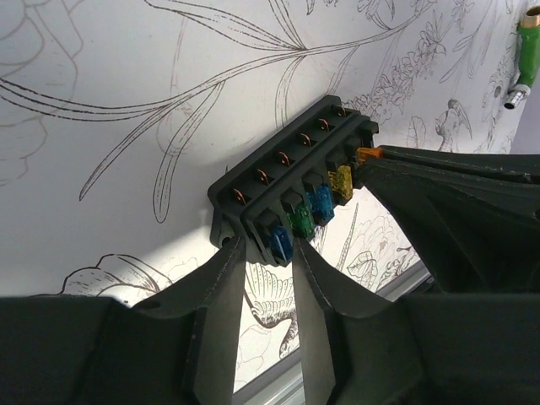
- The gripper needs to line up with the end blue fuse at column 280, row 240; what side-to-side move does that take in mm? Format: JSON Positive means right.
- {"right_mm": 11}
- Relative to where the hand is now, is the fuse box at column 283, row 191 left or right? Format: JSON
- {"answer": "right"}
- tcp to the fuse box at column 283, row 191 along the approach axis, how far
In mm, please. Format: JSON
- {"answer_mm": 19}
